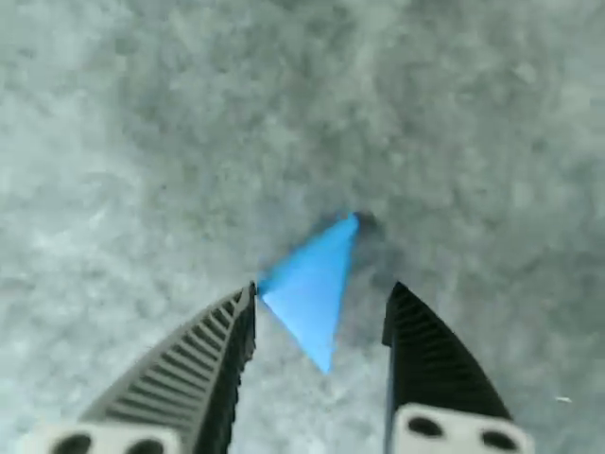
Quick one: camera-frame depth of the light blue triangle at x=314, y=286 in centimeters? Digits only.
11.8
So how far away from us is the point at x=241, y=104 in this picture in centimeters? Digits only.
10.8
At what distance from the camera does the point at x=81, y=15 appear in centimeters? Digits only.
10.0
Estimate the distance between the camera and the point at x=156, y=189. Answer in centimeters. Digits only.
11.6
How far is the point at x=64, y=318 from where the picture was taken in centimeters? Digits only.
13.1
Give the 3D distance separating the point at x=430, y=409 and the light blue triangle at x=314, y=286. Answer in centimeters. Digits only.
4.9
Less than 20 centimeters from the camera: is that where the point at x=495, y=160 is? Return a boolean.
True
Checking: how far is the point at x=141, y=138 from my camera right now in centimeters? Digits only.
11.1
